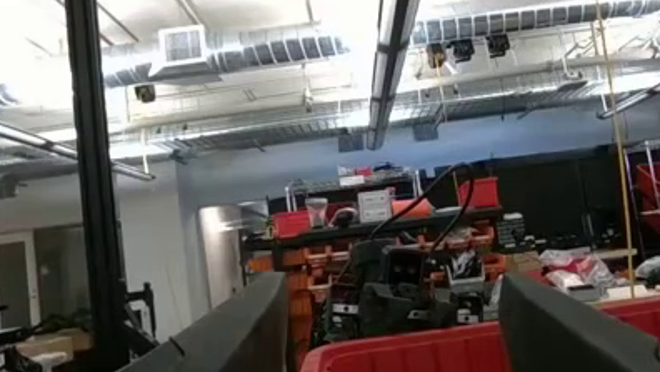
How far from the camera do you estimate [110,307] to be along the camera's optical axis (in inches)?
28.31

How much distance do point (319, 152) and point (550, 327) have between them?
5154 mm

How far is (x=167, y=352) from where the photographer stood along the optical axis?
0.231ft

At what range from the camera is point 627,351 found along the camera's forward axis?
2.72 inches

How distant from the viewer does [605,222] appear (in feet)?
14.098

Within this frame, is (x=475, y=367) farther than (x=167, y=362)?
Yes

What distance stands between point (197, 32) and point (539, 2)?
2.249 meters

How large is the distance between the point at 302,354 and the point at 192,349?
8.219 feet

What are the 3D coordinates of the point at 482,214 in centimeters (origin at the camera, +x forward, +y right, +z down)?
(219.4, 62.5, 11.7)

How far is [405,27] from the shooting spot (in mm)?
2769

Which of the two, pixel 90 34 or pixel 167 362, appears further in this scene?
pixel 90 34

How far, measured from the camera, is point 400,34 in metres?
2.835

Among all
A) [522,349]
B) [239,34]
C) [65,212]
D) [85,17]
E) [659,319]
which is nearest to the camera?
[522,349]

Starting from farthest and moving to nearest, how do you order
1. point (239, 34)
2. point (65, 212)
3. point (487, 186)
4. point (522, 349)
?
point (65, 212), point (239, 34), point (487, 186), point (522, 349)

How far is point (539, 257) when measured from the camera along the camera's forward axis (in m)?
2.562

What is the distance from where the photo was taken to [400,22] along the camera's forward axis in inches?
106.02

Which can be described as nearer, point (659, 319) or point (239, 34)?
point (659, 319)

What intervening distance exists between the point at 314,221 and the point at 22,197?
12.781 feet

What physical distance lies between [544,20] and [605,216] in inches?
67.79

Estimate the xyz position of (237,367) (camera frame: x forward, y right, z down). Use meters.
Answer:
(0.071, -0.012, 0.024)

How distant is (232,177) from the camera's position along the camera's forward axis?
5.198m

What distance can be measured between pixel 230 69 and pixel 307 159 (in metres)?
1.631

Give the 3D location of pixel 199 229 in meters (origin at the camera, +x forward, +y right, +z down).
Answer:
(5.145, -1.241, 0.416)
